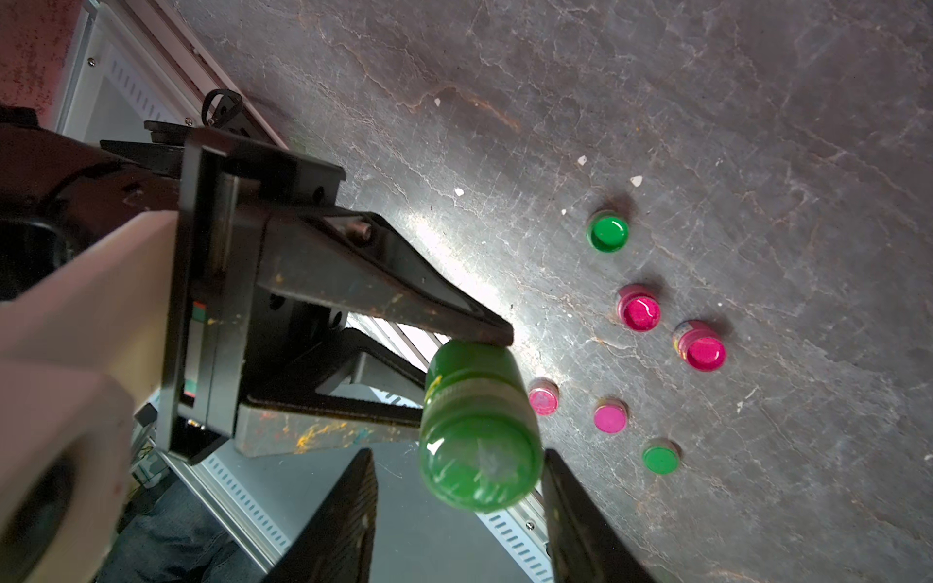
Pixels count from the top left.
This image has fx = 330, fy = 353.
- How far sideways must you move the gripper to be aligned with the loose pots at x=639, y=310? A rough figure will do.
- right 15 cm
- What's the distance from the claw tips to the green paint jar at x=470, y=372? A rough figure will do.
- ~3 cm
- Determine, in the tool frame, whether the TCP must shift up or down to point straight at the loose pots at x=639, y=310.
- down
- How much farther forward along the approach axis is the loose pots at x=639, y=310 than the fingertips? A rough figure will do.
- ~18 cm
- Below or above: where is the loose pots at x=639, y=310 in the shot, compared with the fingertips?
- above
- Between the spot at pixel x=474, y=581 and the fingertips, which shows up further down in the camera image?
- the spot at pixel x=474, y=581
